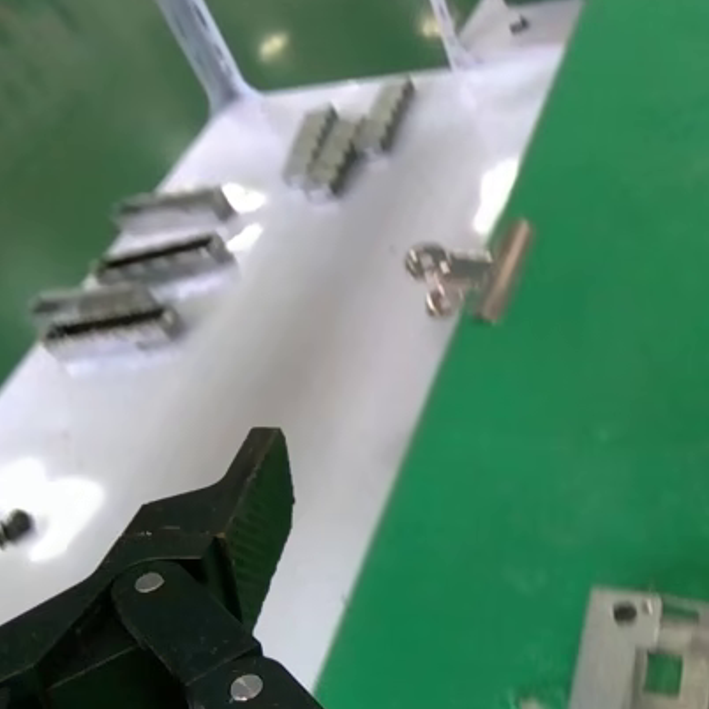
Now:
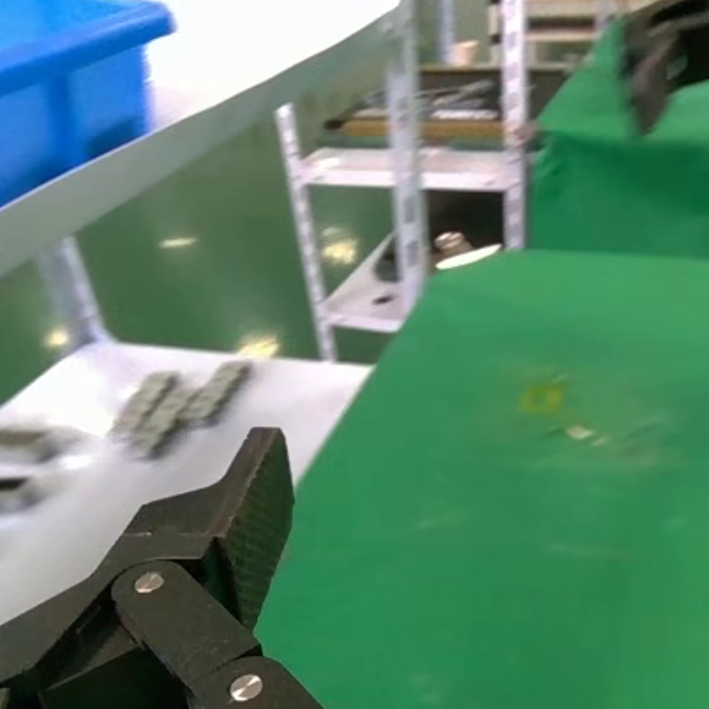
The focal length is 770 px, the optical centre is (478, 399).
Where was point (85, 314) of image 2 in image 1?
[223, 66]
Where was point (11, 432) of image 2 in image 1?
[184, 197]
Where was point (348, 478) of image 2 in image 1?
[580, 143]
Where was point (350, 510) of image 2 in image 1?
[593, 175]
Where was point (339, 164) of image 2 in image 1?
out of view
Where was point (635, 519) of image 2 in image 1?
out of view
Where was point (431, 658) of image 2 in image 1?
out of view
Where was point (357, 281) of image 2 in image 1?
[485, 12]
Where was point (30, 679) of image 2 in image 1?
on the gripper
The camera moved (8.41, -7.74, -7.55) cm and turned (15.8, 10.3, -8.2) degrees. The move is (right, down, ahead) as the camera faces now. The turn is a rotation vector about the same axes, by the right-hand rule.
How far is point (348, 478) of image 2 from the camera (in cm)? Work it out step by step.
Match in image 1: (580, 143)
Lens distortion: small
Corrected for the turn = (580, 143) rotated by (-15.8, -10.3, 8.2) degrees = (458, 372)
Disparity in x = 458 - 348 = 110 px
Pixels from centre = 458 - 478 = -20 px
Depth = (focal length * move right - pixels from centre * move ahead) / disparity = (770 * 8.41 - (-20) * (-7.55)) / 110 = (6475.7 - 151) / 110 = 6324.7 / 110 = 57.5 cm
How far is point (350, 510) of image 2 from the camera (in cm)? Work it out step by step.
Match in image 1: (593, 175)
Lens distortion: small
Corrected for the turn = (593, 175) rotated by (-15.8, -10.3, 8.2) degrees = (466, 402)
Disparity in x = 466 - 350 = 116 px
Pixels from centre = 466 - 478 = -12 px
Depth = (focal length * move right - pixels from centre * move ahead) / disparity = (770 * 8.41 - (-12) * (-7.55)) / 116 = (6475.7 - 90.6) / 116 = 6385.1 / 116 = 55.0 cm
